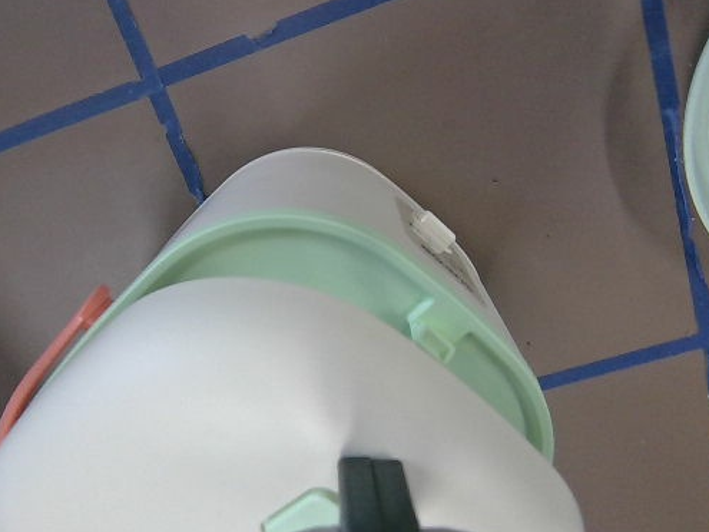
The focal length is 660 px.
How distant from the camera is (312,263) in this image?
8.50 inches

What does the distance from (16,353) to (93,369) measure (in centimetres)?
26.1

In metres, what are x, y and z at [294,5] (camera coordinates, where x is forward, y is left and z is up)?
(0.319, 0.029, 0.127)

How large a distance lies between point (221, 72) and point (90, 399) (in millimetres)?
207

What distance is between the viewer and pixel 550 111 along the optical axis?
0.339m

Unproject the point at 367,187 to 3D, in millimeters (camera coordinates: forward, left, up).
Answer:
(284, -5, 34)

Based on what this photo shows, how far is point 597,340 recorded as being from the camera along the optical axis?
1.274ft

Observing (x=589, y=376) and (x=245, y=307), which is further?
(x=589, y=376)

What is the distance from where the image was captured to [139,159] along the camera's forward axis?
0.348 meters

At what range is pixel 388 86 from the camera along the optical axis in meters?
0.334

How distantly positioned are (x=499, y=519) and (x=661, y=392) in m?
0.275

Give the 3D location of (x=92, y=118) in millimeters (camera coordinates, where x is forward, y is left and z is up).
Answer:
(340, 137, 77)

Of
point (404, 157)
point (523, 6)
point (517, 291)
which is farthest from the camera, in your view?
point (517, 291)

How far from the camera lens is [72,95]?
0.335 m

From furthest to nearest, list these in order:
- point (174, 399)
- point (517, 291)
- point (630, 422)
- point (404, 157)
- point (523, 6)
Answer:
1. point (630, 422)
2. point (517, 291)
3. point (404, 157)
4. point (523, 6)
5. point (174, 399)

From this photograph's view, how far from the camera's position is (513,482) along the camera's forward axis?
0.172 metres

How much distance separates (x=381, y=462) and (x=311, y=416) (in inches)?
0.80

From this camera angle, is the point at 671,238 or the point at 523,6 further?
the point at 671,238

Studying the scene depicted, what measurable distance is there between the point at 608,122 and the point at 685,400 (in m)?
0.179

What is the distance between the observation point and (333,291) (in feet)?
0.707

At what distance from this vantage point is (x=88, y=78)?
33.2 cm

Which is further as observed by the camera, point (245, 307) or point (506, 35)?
point (506, 35)

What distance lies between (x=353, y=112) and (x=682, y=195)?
179mm
